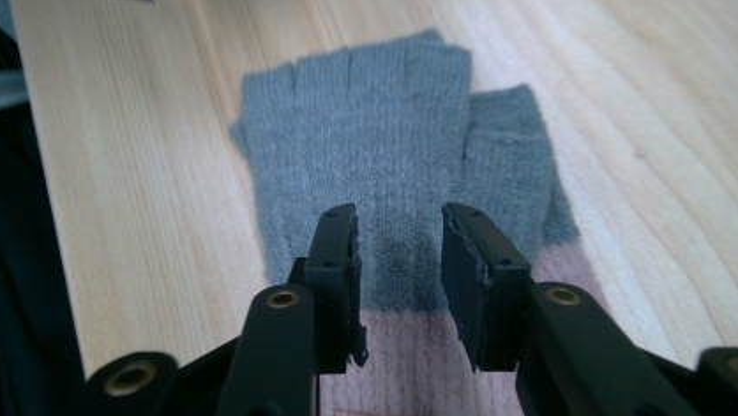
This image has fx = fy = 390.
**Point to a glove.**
<384, 163>

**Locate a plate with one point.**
not in view

